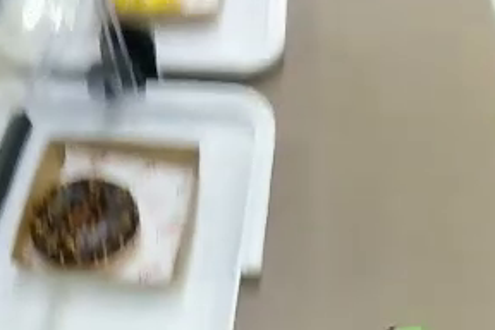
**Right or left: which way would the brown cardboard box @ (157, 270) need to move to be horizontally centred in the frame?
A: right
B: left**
A: right

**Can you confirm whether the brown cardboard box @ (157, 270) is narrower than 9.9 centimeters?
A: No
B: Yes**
A: No

